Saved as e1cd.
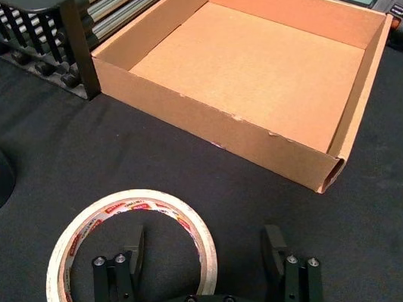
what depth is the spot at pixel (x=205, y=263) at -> roughly 16.9cm
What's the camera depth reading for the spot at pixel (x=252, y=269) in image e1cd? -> roughly 17.4cm
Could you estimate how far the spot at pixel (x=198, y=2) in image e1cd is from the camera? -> roughly 34.2cm
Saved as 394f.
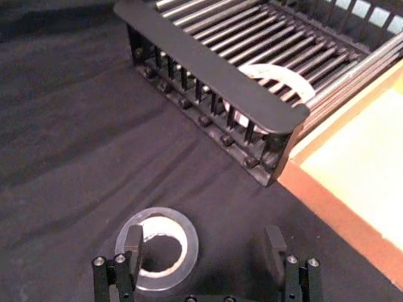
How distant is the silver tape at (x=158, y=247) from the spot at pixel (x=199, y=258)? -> roughly 3.4cm
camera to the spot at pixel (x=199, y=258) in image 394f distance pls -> roughly 23.2cm
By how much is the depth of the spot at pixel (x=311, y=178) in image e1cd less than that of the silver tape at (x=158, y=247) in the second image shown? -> 3.6cm
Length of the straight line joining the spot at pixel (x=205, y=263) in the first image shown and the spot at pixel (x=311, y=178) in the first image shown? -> roughly 8.9cm
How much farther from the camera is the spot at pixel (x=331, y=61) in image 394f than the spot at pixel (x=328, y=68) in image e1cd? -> 8.8cm
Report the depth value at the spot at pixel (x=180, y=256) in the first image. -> roughly 17.7cm
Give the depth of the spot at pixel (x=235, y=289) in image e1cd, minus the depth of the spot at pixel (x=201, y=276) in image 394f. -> -5.7cm
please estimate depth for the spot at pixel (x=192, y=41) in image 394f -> roughly 25.2cm
